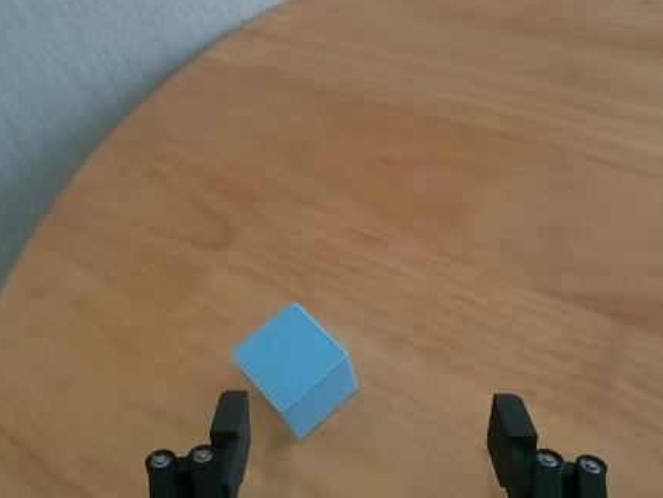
> What's the camera-distance offset of the surface at [602, 62] beyond the surface at [541, 406]? Round it. Write numbers in words.
Ten centimetres
> Need depth of the surface at [97, 480] from the camera. Round it. Write numbers in words.
Twenty-two centimetres
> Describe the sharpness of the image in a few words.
Slightly soft, but clear enough
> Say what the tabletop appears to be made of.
Wood, with visible grain
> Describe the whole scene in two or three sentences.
A light blue cube rests on a rounded brown table with a visible grain. Two black gripper fingers with screws reach in from the bottom edge of the view, and a grey-blue surface shows beyond the table's edge at the upper left.
